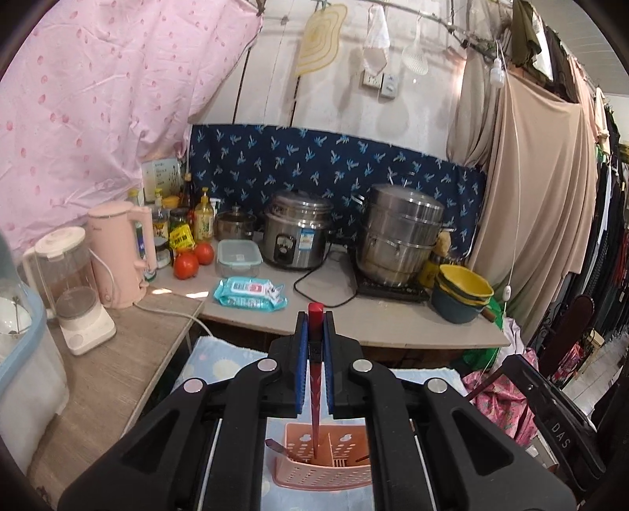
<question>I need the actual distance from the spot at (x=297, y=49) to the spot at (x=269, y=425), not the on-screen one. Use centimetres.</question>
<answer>140.3</answer>
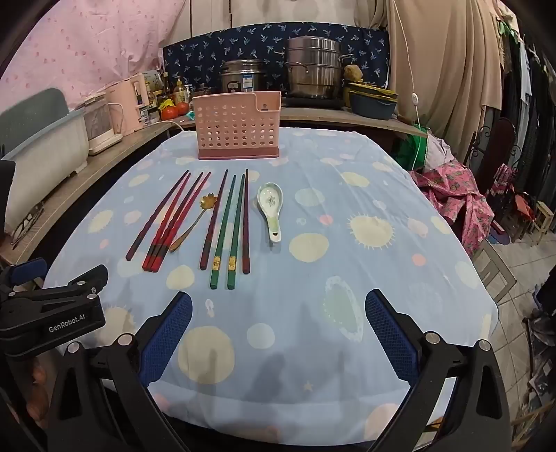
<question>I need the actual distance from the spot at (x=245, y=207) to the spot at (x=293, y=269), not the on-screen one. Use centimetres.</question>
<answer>12.5</answer>
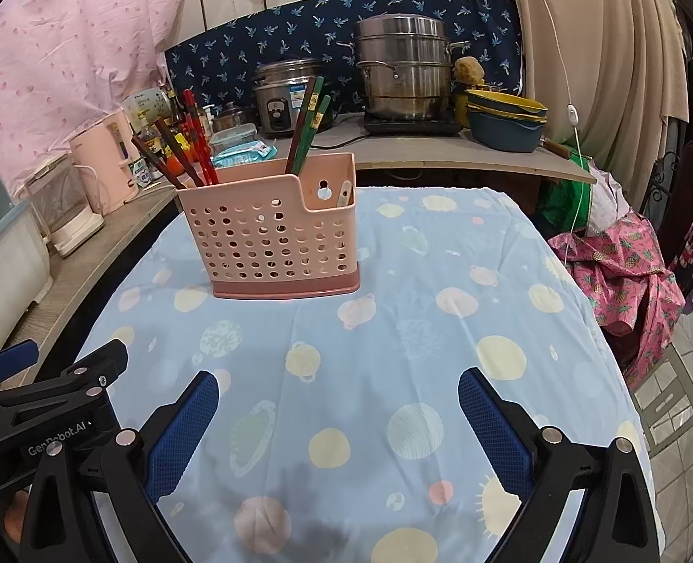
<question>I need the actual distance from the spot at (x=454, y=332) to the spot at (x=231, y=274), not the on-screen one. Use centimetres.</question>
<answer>25.3</answer>
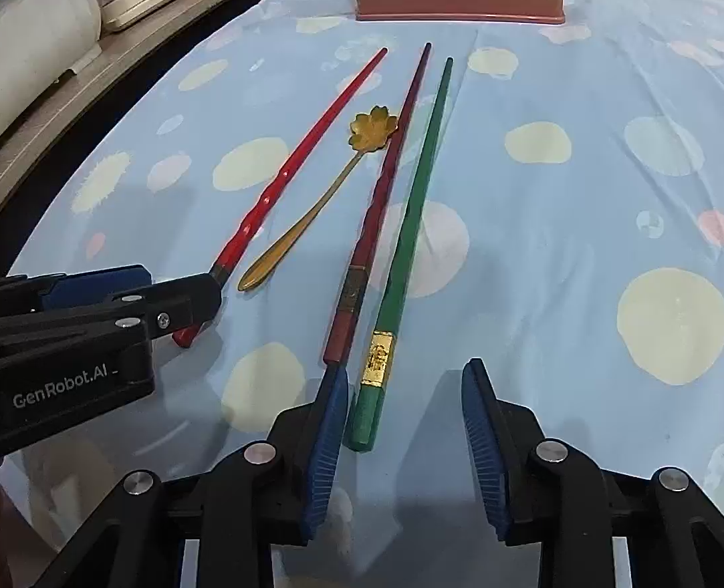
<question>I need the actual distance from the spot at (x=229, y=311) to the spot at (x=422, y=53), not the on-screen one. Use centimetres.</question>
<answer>21.5</answer>
